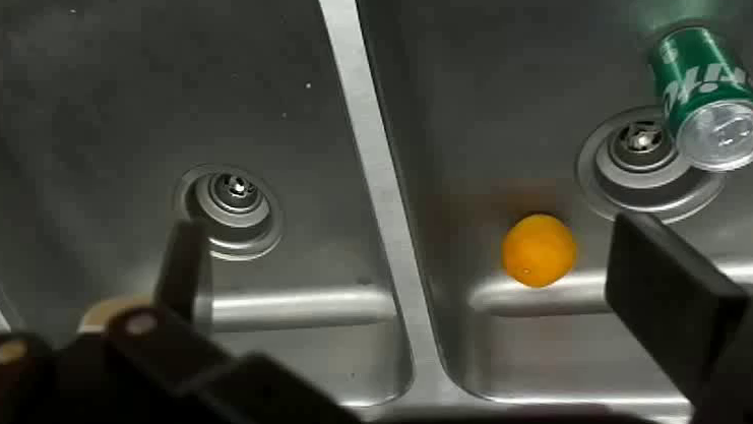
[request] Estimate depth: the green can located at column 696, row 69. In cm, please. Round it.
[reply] Maybe 48 cm.
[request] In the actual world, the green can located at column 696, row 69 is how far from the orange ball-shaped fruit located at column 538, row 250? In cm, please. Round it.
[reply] Best guess: 19 cm.
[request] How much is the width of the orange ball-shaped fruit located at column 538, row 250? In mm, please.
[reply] 59 mm
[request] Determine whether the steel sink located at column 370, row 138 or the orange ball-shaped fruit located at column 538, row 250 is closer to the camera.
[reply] Going with the steel sink.
